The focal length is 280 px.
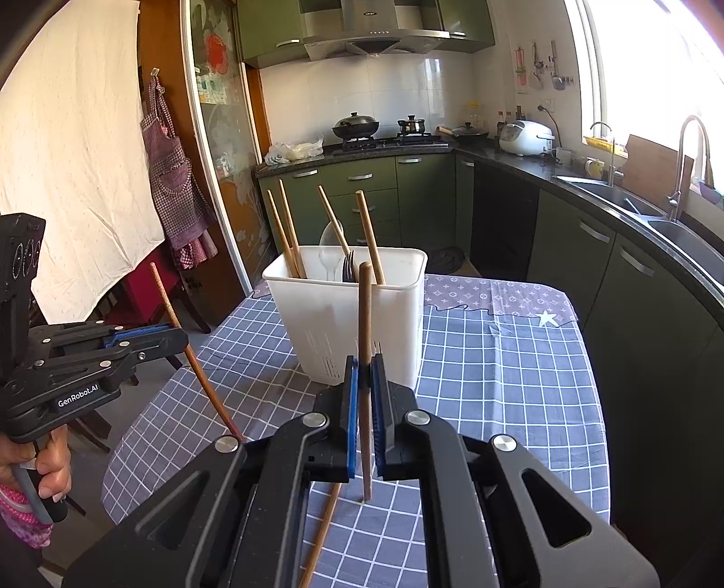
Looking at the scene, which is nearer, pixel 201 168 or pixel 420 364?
pixel 420 364

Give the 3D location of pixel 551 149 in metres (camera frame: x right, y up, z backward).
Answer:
(1.095, 0.856, -1.143)

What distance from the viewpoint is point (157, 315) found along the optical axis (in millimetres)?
1130

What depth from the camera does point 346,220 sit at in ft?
5.954

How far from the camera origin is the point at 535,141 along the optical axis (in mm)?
1126

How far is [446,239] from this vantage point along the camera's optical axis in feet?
6.387

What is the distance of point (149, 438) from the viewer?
0.877 ft

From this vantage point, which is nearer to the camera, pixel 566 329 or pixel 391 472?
pixel 391 472

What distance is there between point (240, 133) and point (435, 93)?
1526 mm

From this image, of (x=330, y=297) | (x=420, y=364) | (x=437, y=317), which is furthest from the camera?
(x=437, y=317)

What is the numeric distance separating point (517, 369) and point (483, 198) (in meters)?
1.301

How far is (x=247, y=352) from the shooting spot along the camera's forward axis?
39.7 centimetres

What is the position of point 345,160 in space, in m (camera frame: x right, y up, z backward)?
(-0.090, 0.851, -1.568)

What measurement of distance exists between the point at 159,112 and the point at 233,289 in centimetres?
103.7

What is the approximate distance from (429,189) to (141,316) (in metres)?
1.824

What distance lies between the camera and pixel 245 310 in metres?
0.490

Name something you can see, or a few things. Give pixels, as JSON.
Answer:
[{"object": "pink dotted sleeve", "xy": [18, 511]}]

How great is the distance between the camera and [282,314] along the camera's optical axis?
0.883ft
